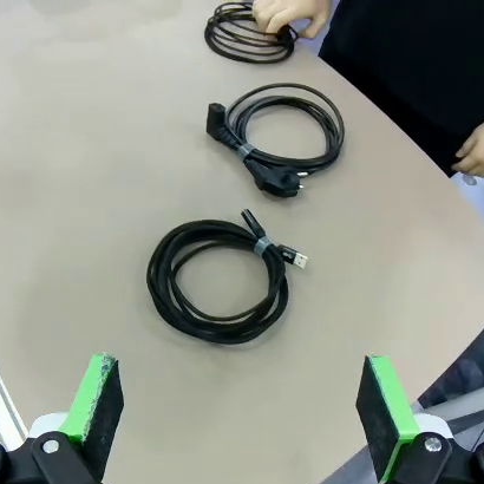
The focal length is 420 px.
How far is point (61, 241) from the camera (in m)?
0.43
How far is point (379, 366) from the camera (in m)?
0.12
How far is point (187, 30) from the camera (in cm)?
60.1
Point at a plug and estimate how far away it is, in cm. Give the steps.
Pixel: (276, 182)
Edge pixels: (250, 173), (298, 189)
Size in pixels = sqrt((298 - 250)**2 + (189 - 173)**2) = 51 px
Actual size ~ 5.7 cm
Depth = focal length * actual size / size in pixels = 420 * 5.7 / 51 = 46.9 cm
